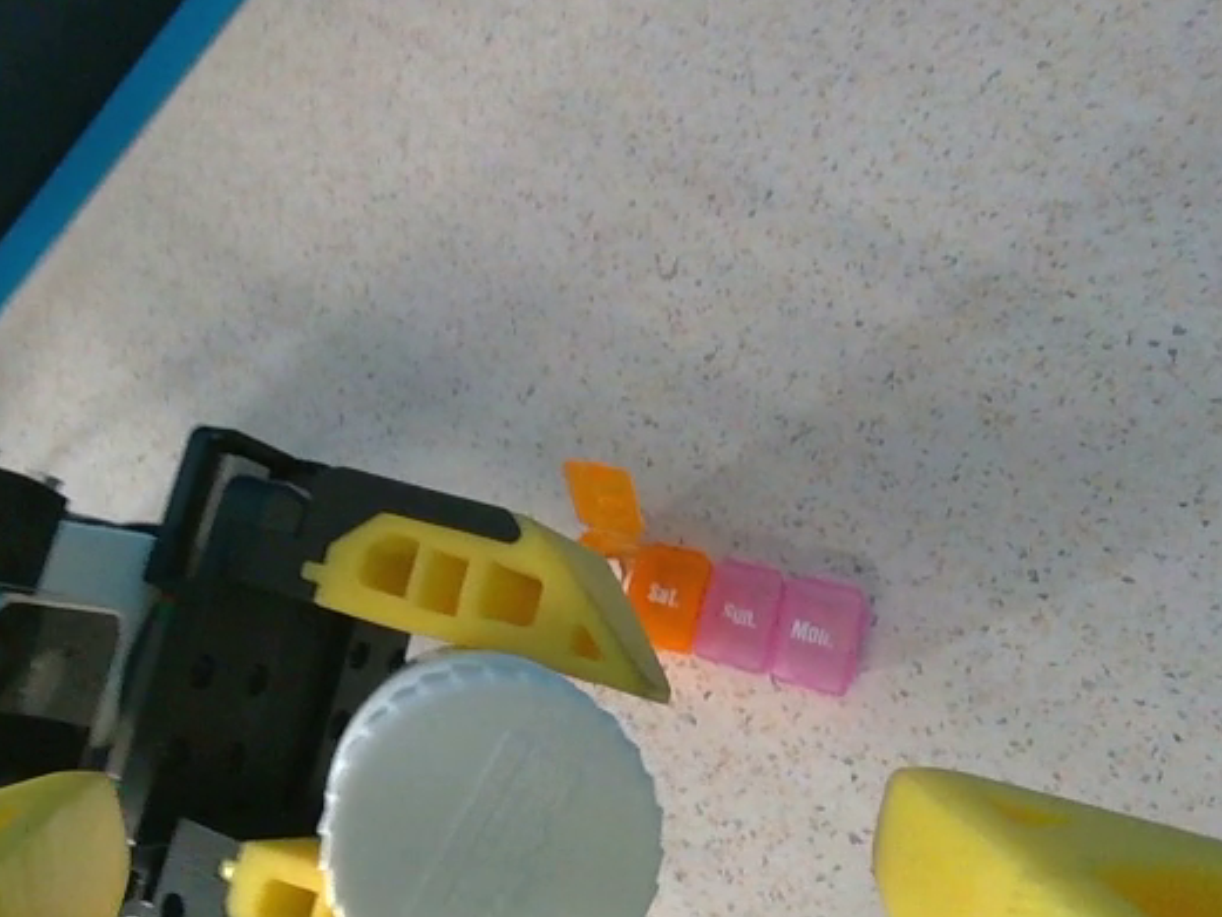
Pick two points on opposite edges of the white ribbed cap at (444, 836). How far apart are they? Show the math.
Real size ≈ 4.0 cm
Endpoints: (322, 836), (660, 836)
Size in the image = 660 − 322 = 338 px
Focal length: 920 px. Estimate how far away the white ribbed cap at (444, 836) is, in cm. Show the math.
Distance from the camera = focal length × real size / size in the image = 920 × 4.0 / 338 = 10.9 cm
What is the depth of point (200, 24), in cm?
67.0
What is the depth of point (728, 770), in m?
0.349
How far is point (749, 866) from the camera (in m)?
0.334
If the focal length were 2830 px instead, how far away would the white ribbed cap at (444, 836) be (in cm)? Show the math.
Distance from the camera = focal length × real size / size in the image = 2830 × 4.0 / 338 = 33.5 cm
